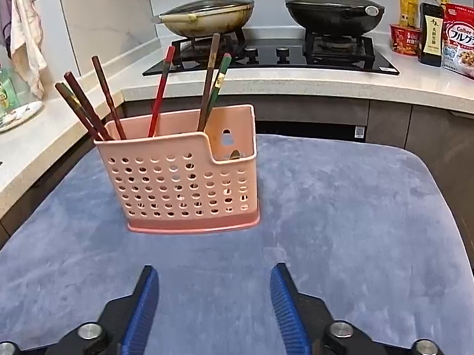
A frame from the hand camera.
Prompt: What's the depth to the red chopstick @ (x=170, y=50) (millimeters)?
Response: approximately 328 mm

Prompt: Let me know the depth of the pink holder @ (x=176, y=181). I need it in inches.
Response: approximately 13.7 in

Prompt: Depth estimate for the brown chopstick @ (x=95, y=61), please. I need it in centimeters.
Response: approximately 33.3 cm

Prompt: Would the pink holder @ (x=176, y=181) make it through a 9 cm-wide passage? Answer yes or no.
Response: no

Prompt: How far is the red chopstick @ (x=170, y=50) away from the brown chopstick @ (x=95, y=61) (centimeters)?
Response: approximately 9.9 cm

